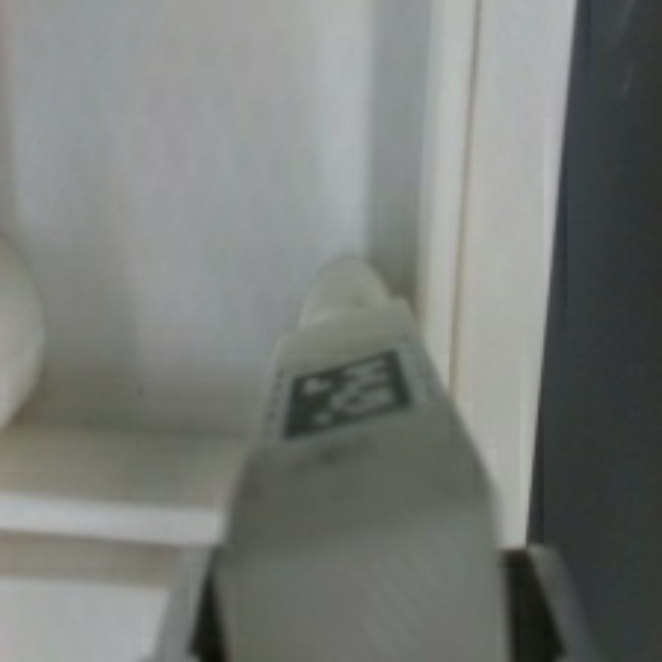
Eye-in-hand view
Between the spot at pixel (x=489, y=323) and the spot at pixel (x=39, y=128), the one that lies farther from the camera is the spot at pixel (x=39, y=128).
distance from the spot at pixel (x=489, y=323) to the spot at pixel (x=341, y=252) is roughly 4.6cm
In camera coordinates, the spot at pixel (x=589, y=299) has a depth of 14.4cm.
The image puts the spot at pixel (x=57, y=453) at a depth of 14.7cm.
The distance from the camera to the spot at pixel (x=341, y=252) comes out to 14.2cm.
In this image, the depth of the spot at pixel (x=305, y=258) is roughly 14.3cm.
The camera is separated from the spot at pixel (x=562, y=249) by 14.1cm.
